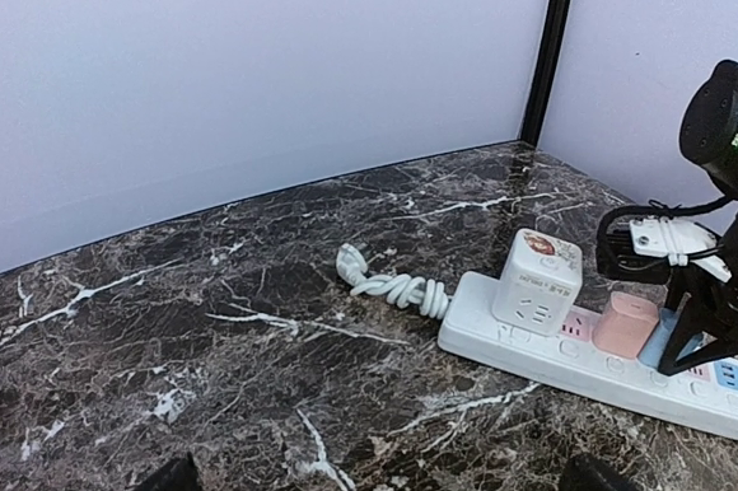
If the left and right halves of the photo were swapped, would the white cube adapter end up in the left half?
Yes
To stop the pale blue plug at pixel (654,333) from being pushed sideways into the white cube adapter, which side of the pale blue plug at pixel (654,333) should a stopper go on, left or right, as the camera sees it?
Left
Relative to the white power strip, does the gripper go toward or away from it when sliding slightly left in the camera's view?
Away from
For a narrow frame that holds only half the photo, left or right, which half should go in so the white power strip is included?
Right
